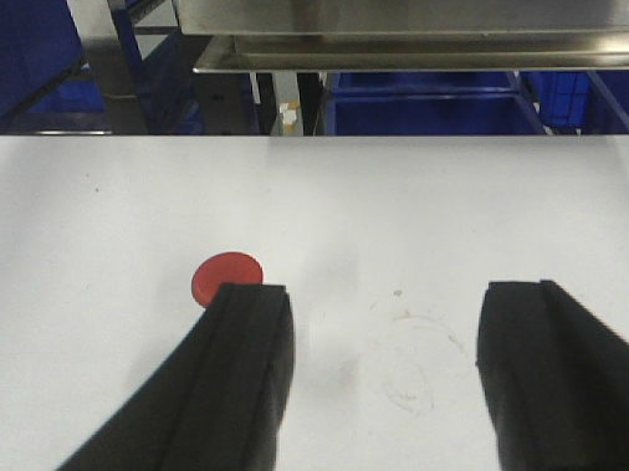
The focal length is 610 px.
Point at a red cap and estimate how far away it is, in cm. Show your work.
Location: (236, 269)
Edges: (191, 289), (256, 261)
Size in pixels = √((256 - 191)² + (289 - 261)²) = 71 px
Real size ≈ 3.6 cm
Depth = focal length × real size / size in pixels = 610 × 3.6 / 71 = 30.9 cm
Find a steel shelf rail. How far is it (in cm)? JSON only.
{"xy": [286, 3], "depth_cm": 44.8}
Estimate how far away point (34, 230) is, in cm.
45.6
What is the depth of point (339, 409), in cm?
35.7
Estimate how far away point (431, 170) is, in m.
0.510
